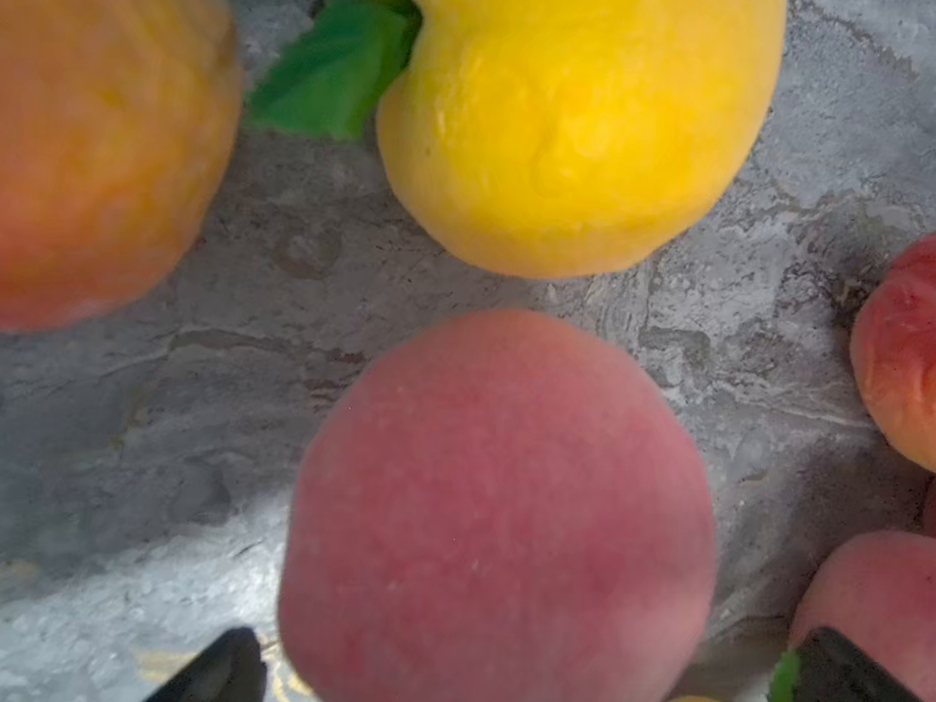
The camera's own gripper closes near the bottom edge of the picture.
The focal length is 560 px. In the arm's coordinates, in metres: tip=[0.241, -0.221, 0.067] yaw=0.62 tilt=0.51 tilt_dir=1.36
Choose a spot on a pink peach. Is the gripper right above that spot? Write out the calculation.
Pink peach: at (496, 530)
Spot straight below the gripper: (534, 661)
Error right in the image ≈ -0.010 m
Error up in the image ≈ 0.028 m
Image right, in the arm's axes = (cos(yaw), sin(yaw)) = (cos(0.62), sin(0.62)) = (0.814, 0.581)
Image up, in the arm's axes = (-sin(yaw), cos(yaw)) = (-0.581, 0.814)
Move = error right × image right + error up × image up = -0.010 × (0.814, 0.581) + 0.028 × (-0.581, 0.814) = (-0.024, 0.017) m
Goal = tip + move = (0.241, -0.221) + (-0.024, 0.017) = (0.217, -0.204) m
Length of the move = √((-0.024)² + 0.017²) = 0.029 m
Lined up (within 0.02 m)? 0.029 ≥ 0.02, so no
